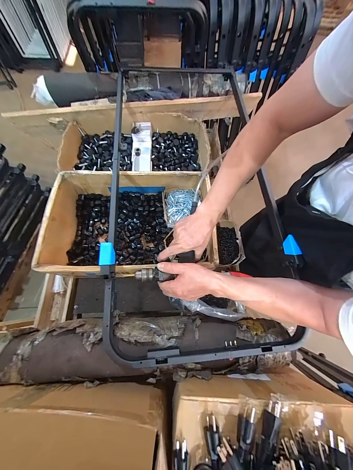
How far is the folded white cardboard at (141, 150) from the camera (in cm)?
74.5
